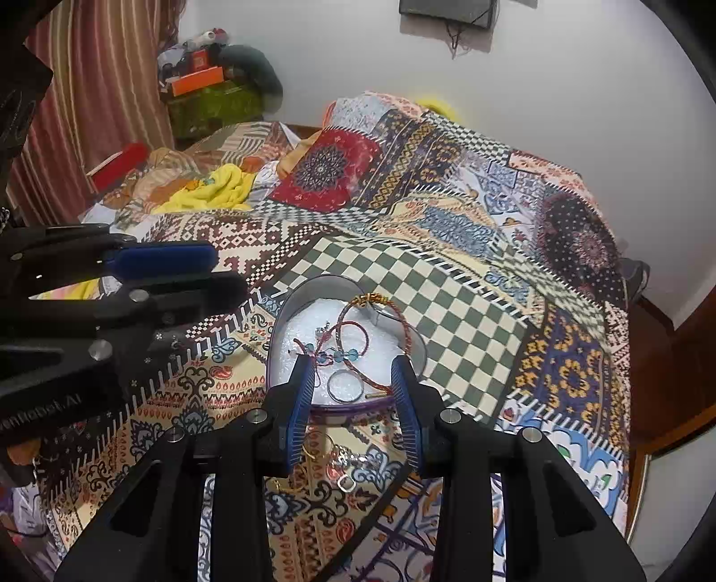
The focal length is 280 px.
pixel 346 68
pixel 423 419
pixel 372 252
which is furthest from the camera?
pixel 346 68

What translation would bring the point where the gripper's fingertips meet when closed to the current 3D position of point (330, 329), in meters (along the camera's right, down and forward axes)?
(-0.014, -0.015, 0.051)

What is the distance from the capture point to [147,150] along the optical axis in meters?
0.86

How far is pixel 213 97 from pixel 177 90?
0.705 ft

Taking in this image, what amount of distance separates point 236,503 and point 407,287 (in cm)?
20.4

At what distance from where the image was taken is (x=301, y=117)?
1.41 meters

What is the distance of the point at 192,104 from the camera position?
1056 mm

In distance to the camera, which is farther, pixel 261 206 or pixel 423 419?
pixel 261 206

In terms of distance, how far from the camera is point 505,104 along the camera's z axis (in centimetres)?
86.6

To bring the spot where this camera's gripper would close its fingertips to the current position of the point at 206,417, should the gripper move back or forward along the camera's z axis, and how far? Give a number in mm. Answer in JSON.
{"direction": "forward", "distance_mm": 29}

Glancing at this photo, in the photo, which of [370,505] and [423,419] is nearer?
[423,419]

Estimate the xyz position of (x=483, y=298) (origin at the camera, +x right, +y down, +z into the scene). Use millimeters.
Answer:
(118, 2, 222)

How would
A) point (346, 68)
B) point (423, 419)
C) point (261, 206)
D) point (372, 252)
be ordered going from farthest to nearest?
point (346, 68) → point (261, 206) → point (372, 252) → point (423, 419)

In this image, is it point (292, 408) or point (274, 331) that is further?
point (274, 331)

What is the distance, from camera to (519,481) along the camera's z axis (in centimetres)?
5.2

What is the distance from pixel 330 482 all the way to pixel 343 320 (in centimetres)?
10.6

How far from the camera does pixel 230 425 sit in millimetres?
72

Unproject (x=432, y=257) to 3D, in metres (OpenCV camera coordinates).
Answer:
(0.076, -0.035, 0.244)

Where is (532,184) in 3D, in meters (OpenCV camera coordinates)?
(0.420, -0.257, 0.494)

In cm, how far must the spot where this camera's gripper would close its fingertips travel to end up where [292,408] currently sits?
4.9

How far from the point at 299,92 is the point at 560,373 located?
5.656 feet

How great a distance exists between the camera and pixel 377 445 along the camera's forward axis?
6.22 inches

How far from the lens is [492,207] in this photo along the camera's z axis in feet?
1.46

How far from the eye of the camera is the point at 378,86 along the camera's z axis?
108.5 centimetres

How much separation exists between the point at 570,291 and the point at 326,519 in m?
0.48

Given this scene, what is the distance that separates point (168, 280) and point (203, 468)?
0.220ft

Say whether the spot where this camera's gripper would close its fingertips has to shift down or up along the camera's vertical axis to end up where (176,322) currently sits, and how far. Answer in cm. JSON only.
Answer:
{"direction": "up", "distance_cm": 2.7}
